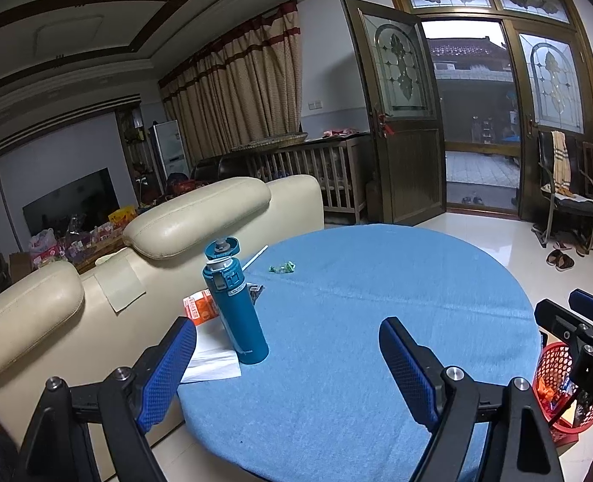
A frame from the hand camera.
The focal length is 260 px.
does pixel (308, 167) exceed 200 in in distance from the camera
no

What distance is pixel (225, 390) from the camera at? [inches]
16.0 in

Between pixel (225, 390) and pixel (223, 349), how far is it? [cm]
8.3 cm

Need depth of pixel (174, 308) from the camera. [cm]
69.1 cm

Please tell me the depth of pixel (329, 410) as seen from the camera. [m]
0.347 m

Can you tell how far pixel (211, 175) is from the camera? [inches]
141.8 in

